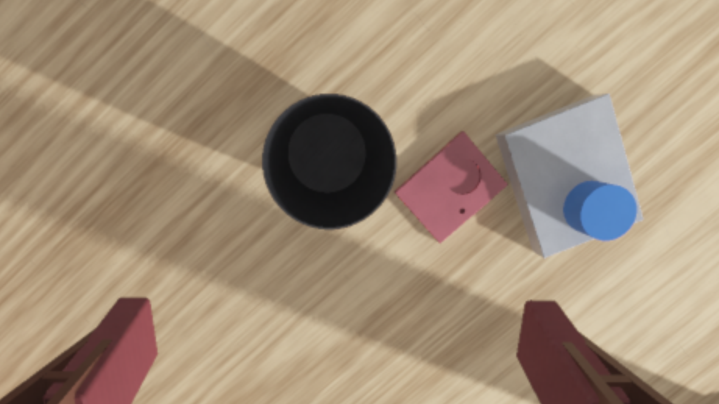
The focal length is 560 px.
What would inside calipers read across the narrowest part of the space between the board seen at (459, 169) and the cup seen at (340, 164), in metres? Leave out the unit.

0.027

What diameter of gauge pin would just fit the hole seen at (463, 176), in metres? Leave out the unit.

0.026

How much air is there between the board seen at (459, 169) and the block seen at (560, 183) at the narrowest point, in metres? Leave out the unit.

0.004

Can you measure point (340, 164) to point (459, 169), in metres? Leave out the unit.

0.086

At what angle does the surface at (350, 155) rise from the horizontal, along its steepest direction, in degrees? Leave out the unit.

0

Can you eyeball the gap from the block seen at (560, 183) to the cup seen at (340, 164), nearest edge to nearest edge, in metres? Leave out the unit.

0.090

